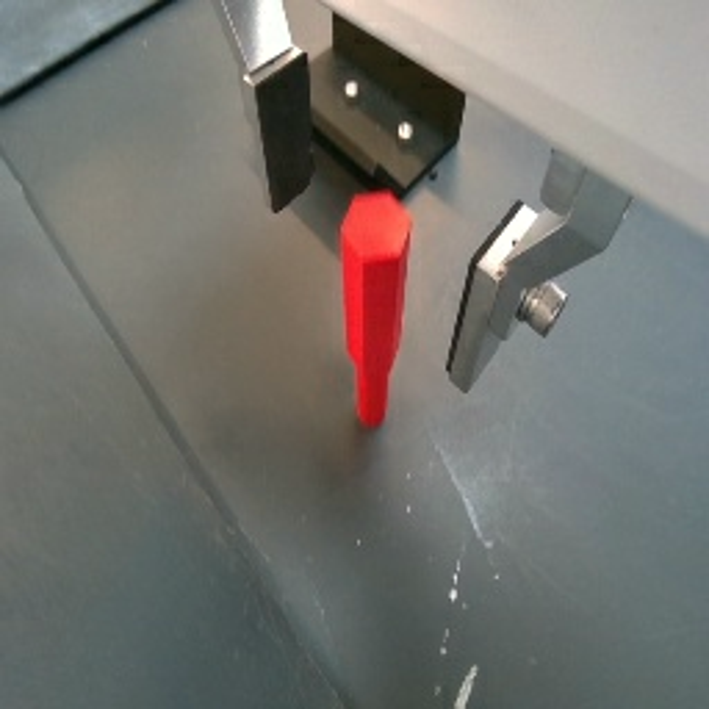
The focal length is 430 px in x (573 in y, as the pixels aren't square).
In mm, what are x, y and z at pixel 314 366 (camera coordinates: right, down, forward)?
(-17, 5, 232)

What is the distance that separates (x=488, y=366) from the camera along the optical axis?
0.749 ft

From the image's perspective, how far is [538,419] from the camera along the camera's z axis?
8.51 inches

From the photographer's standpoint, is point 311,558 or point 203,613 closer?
point 203,613

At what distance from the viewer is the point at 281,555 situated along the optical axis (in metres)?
0.19

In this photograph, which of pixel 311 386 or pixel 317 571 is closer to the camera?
pixel 317 571

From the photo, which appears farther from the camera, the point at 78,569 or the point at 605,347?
the point at 605,347

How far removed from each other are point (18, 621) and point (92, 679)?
2.5 centimetres

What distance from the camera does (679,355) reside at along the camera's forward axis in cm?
22.7

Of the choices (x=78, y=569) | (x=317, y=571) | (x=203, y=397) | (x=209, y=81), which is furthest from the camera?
(x=209, y=81)

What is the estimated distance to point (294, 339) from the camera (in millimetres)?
239

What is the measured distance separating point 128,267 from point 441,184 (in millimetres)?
201

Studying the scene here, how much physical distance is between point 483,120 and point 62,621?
1.034 ft

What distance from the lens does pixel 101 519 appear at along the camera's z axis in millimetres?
160

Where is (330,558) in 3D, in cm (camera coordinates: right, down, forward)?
(-0.7, 6.9, 19.3)

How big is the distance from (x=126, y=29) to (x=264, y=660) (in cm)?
39.2

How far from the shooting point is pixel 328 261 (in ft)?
0.85

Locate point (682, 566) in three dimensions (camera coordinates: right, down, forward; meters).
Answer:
(0.147, 0.070, 0.187)

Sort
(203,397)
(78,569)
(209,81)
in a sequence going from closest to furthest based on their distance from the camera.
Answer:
(78,569)
(203,397)
(209,81)

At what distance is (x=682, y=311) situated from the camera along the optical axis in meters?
0.24

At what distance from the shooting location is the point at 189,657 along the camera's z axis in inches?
5.71

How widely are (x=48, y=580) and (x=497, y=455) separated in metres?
0.18

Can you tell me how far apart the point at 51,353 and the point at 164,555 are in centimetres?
9.8
